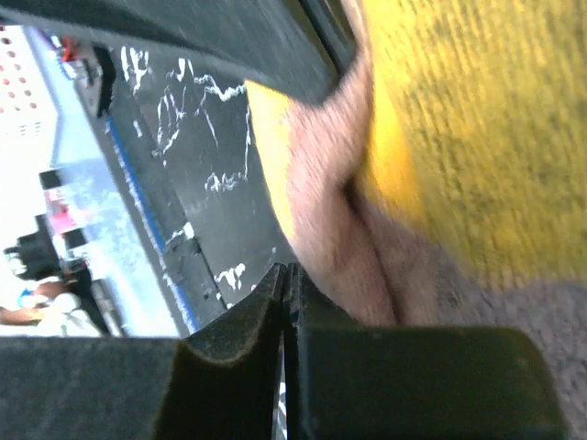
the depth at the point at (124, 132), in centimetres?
29.4 centimetres

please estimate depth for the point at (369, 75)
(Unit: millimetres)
82 millimetres

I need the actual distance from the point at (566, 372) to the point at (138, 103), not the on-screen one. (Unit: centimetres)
24.1 centimetres

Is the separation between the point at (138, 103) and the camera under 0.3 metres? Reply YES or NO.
YES

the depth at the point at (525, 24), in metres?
0.054 metres

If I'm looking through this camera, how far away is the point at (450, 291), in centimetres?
8.1 centimetres

